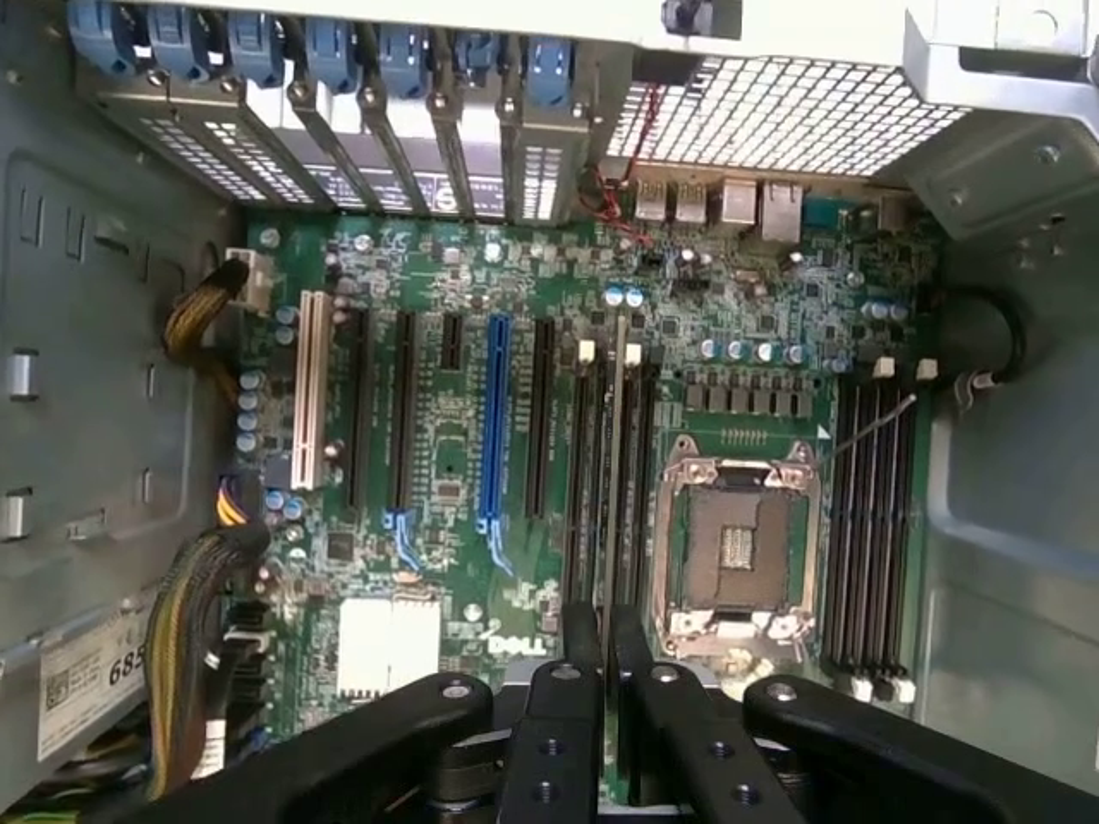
**Question:** With the gripper opened to 20cm, will the CPU socket fit between the fingers?
**Answer:** yes

**Question:** Can you tell how far the CPU socket is from the camera, in centimetres?
**Answer:** approximately 31.4cm

